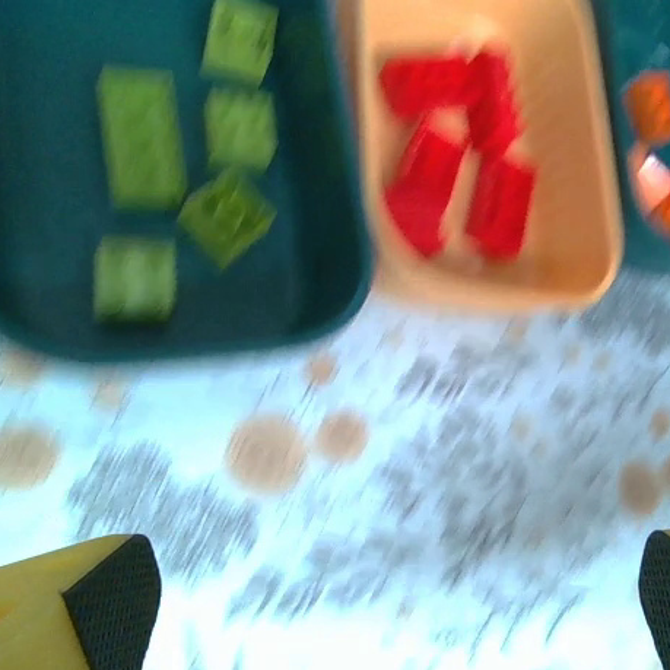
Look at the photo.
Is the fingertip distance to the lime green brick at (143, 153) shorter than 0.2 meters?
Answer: no
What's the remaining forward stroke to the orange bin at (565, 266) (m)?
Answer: 0.280 meters
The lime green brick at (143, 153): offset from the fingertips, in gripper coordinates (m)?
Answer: 0.120 meters left, 0.039 meters up and 0.215 meters forward
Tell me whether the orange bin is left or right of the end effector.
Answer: right
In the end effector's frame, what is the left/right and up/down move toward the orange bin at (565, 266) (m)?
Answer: 0.111 meters right and 0.037 meters down
